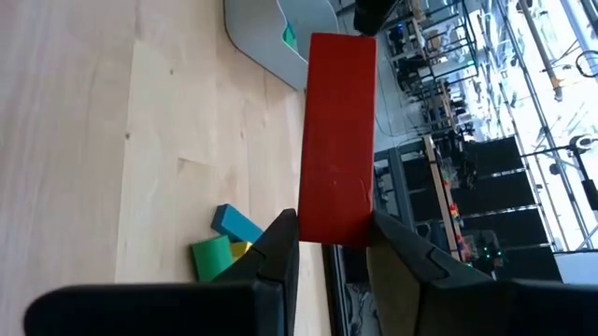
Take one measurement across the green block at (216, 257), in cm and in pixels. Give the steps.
True size ≈ 3.1 cm
Endpoints: (195, 262), (232, 255)
Size in the image = √((232 − 195)² + (262 − 255)²) = 38 px
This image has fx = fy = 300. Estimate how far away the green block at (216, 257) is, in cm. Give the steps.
Depth = focal length × true size ÷ size in the image = 300 × 3.1 ÷ 38 = 24.5 cm
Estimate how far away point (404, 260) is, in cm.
6.8
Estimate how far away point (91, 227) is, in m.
0.195
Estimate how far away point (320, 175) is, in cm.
10.6
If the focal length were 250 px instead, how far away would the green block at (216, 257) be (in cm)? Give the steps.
Depth = focal length × true size ÷ size in the image = 250 × 3.1 ÷ 38 = 20.4 cm
